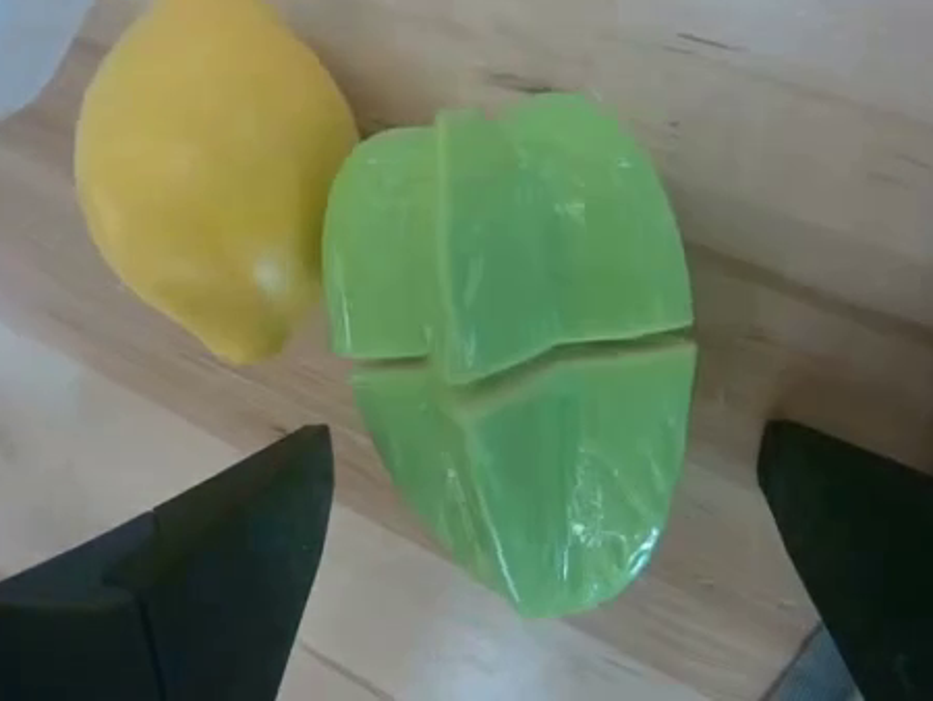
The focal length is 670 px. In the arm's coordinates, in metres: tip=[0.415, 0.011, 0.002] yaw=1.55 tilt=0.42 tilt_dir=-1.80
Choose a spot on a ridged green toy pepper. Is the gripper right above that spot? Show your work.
Ridged green toy pepper: pixel (517, 339)
Going straight down, the gripper lands at: (554, 445)
Error right in the picture: about 0.002 m
Error up in the picture: about 0.025 m
Picture right, in the arm's axes = (cos(yaw), sin(yaw)) = (cos(1.55), sin(1.55)) = (0.021, 1.000)
Picture up, in the arm's axes = (-sin(yaw), cos(yaw)) = (-1.000, 0.021)
Move = error right * picture right + error up * picture up = 0.002 * (0.021, 1.000) + 0.025 * (-1.000, 0.021) = (-0.025, 0.003) m
New position = tip + move = (0.415, 0.011) + (-0.025, 0.003) = (0.390, 0.014) m
Length of the move = sqrt((-0.025)^2 + 0.003^2) = 0.025 m
Lined up (within 0.02 m)? 0.025 >= 0.02, so no
